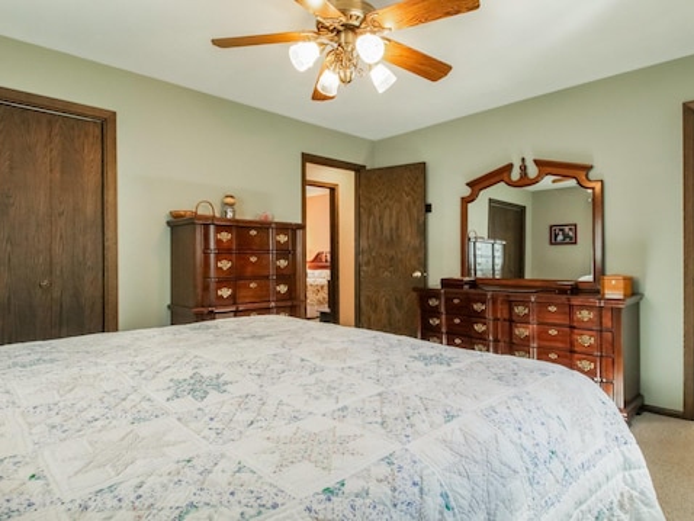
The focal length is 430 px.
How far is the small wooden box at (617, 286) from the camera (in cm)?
292.8
